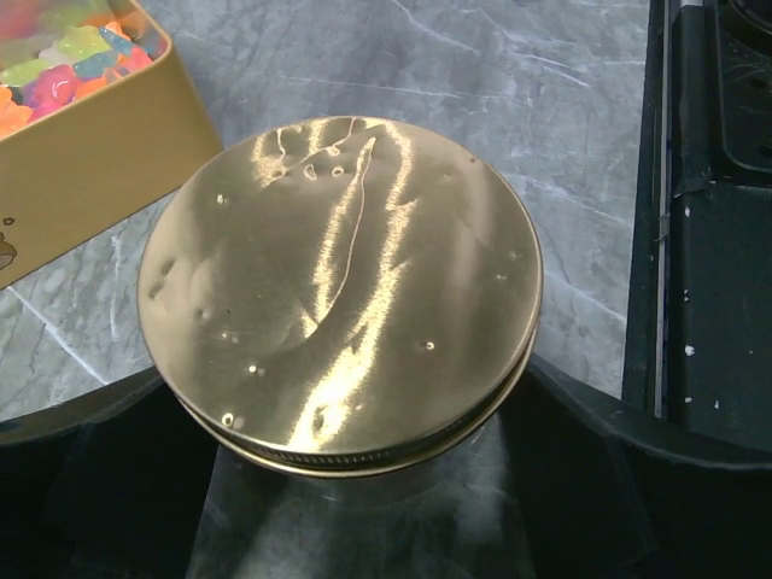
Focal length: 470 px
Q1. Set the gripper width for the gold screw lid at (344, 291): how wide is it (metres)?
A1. 0.076 m

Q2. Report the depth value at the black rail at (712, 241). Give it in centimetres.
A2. 17.0 cm

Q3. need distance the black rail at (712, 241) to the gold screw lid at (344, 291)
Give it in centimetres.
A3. 15.2 cm

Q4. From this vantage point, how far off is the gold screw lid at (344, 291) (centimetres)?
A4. 8.8 cm

